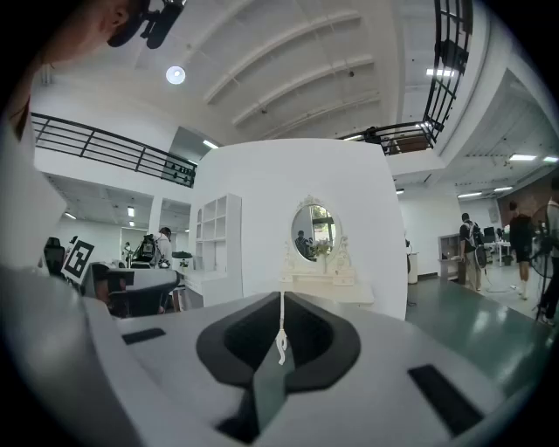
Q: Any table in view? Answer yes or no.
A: Yes
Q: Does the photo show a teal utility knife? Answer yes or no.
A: No
